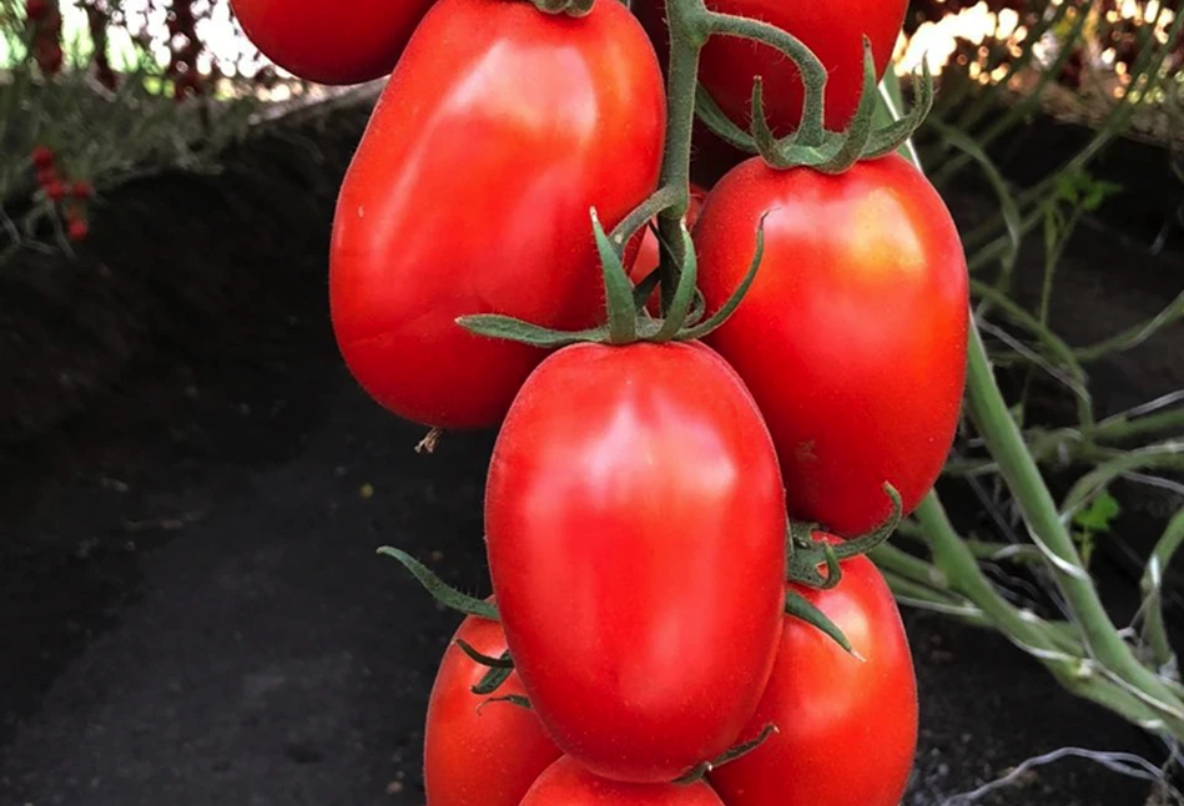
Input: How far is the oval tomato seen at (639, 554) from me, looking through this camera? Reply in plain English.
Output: The camera is separated from the oval tomato seen at (639, 554) by 306 mm.
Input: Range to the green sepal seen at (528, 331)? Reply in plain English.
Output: In this image, the depth of the green sepal seen at (528, 331) is roughly 314 mm.
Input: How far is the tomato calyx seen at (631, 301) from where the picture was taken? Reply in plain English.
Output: From the viewpoint of this photo, the tomato calyx seen at (631, 301) is 306 mm away.
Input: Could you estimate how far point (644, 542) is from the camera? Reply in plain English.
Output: The distance between the lens and point (644, 542) is 306 mm.
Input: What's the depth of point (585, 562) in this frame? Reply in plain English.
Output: Point (585, 562) is at a depth of 307 mm.
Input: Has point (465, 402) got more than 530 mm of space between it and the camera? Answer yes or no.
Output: no
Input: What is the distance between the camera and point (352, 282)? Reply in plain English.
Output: From the viewpoint of this photo, point (352, 282) is 336 mm away.
